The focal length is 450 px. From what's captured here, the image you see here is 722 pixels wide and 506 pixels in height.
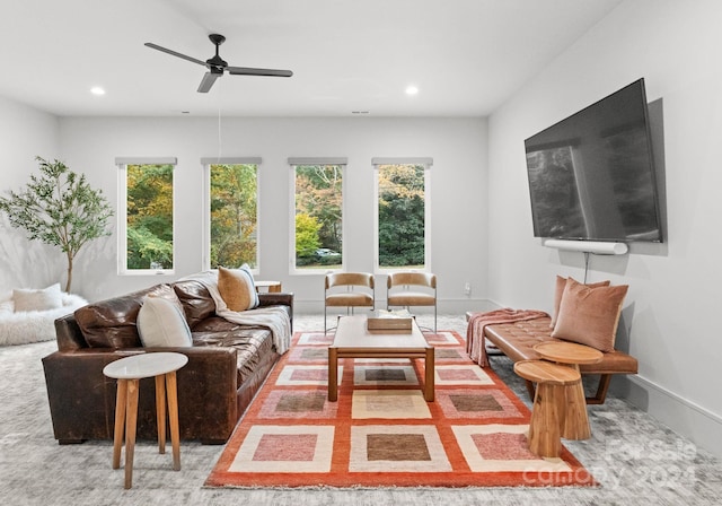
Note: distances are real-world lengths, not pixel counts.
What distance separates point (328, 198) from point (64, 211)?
141 inches

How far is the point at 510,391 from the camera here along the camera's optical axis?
3.40 meters

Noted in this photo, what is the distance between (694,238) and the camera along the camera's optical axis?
2.65 meters

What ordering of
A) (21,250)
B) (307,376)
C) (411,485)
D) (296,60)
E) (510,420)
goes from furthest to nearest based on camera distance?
1. (21,250)
2. (296,60)
3. (307,376)
4. (510,420)
5. (411,485)

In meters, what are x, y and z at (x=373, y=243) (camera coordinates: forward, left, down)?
(6.73, -0.20, -0.14)

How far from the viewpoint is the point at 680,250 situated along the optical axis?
275 centimetres

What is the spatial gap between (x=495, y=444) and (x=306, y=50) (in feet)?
12.1

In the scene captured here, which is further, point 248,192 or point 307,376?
point 248,192

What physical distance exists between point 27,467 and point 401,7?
3.82m

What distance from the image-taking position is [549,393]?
2.42m

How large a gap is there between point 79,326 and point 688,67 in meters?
3.95

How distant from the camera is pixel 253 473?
221cm

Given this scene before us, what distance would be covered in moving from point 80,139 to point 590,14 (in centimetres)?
670

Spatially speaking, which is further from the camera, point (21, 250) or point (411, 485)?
point (21, 250)

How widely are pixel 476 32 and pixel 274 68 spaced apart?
82.2 inches

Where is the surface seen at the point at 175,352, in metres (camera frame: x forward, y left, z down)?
(2.51, 1.04, 0.56)

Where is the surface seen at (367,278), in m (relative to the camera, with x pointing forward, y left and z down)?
(5.89, -0.08, 0.34)

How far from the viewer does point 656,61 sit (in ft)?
9.71

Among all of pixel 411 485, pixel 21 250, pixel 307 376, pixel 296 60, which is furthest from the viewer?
pixel 21 250

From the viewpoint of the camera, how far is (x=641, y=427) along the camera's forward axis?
9.16ft

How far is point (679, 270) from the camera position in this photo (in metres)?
2.76

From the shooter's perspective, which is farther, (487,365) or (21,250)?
(21,250)

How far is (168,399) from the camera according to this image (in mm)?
2277
